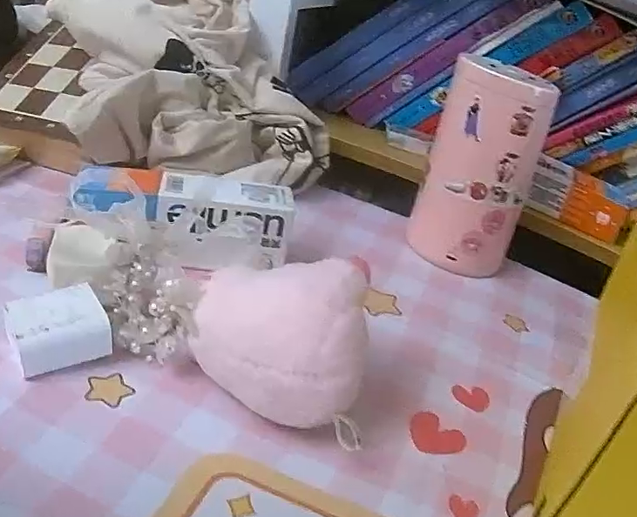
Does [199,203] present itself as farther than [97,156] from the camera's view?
No

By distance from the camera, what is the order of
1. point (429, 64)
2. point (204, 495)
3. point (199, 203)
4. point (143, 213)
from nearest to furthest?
point (204, 495) → point (143, 213) → point (199, 203) → point (429, 64)

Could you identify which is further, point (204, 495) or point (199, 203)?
point (199, 203)

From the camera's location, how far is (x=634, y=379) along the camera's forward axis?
23.0cm

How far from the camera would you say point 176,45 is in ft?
1.68

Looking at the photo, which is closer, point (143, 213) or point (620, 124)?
point (143, 213)

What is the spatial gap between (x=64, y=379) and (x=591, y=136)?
0.51 m

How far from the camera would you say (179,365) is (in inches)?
13.71

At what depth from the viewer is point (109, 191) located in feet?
1.32

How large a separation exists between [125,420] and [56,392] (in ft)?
0.14

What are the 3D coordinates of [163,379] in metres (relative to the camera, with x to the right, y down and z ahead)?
(-0.082, 0.063, 0.336)

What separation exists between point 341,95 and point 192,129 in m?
0.20

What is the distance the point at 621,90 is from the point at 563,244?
16.0 cm

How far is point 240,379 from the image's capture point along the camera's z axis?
0.30 metres

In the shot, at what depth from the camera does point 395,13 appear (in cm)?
61.3

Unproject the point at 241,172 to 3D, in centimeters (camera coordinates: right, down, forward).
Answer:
(-6.2, -7.2, 53.5)

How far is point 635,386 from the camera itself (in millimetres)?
222

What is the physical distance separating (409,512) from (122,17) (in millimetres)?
429

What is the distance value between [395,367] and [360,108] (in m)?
0.34

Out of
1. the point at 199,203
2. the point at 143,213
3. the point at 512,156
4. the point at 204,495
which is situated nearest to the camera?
the point at 204,495

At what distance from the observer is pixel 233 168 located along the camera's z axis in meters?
0.54

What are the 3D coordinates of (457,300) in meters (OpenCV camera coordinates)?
(0.104, 0.029, 0.480)

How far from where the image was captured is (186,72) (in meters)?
0.52
